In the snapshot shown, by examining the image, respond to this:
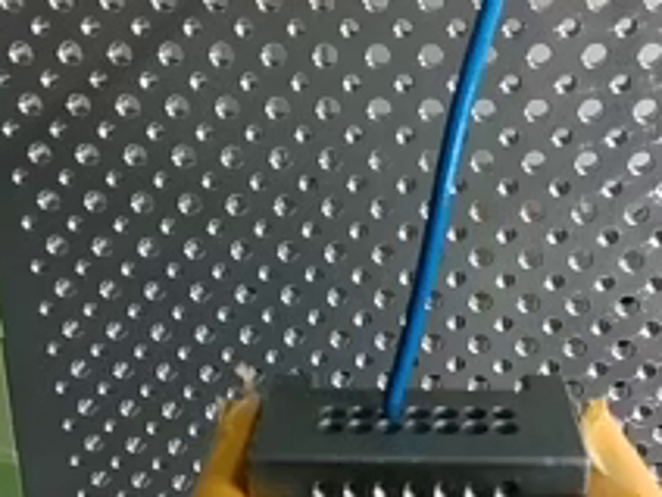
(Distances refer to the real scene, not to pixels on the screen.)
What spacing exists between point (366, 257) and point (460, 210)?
0.044 metres

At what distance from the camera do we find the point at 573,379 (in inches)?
15.44

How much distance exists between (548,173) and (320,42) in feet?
0.327

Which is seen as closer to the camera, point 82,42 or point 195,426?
point 82,42

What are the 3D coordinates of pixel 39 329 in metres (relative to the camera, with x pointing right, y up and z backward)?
(-0.129, -0.036, -0.429)

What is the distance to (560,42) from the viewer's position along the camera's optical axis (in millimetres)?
341

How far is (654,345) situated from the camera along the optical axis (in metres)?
0.379

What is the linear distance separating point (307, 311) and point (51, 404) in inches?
5.29

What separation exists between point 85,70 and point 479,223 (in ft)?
0.540

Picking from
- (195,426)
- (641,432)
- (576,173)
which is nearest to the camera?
(576,173)

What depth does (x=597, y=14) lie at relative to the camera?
0.335 meters

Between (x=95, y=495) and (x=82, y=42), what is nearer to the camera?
(x=82, y=42)

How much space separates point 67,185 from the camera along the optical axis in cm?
40.0

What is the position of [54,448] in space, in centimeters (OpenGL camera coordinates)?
(-13.0, -9.5, -45.3)

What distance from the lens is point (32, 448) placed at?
45.6 cm

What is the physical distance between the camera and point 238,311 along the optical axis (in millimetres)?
407

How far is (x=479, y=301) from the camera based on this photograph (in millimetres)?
389

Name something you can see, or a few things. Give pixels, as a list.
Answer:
- grey connector [419, 439]
